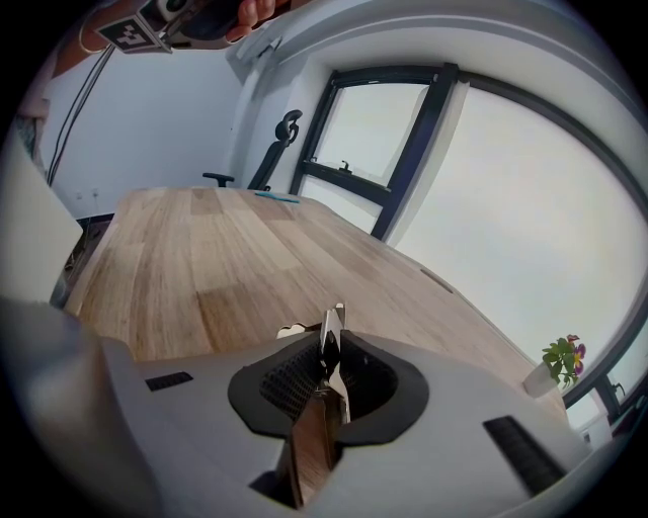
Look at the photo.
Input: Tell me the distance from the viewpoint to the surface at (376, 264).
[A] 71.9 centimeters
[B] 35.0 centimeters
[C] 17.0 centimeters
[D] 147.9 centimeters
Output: B
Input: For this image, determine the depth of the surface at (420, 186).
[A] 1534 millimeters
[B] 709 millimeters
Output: B
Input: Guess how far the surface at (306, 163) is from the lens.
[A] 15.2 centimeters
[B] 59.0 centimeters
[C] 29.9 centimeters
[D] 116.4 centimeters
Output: D
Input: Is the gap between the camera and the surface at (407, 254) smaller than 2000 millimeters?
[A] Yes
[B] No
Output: A
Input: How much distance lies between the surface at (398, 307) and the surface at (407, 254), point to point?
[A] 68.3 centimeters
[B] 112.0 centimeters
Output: A
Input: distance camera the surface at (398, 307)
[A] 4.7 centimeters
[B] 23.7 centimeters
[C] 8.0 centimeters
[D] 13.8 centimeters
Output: B
